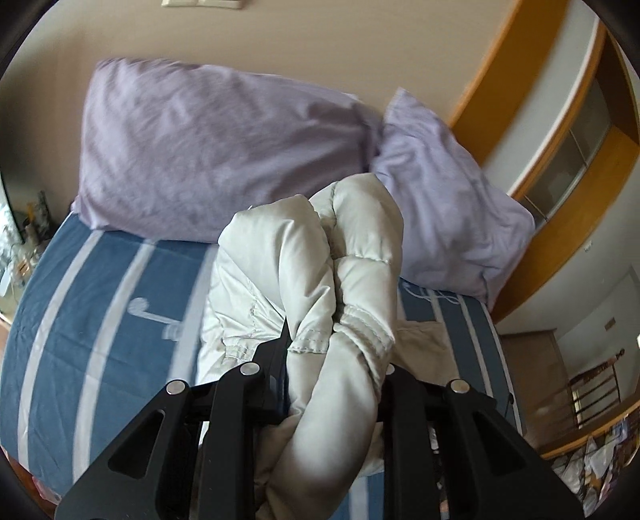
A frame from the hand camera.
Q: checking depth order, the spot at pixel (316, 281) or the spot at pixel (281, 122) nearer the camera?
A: the spot at pixel (316, 281)
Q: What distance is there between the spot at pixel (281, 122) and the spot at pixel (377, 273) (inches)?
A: 13.3 inches
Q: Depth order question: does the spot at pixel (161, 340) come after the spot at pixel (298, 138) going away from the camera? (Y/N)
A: N
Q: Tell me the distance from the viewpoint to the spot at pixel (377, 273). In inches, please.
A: 3.7 inches
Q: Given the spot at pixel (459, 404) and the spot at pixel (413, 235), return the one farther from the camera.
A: the spot at pixel (413, 235)
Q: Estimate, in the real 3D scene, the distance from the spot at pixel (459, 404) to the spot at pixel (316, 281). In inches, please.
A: 2.7 inches
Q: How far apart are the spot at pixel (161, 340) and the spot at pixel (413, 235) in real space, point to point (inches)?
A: 19.0 inches
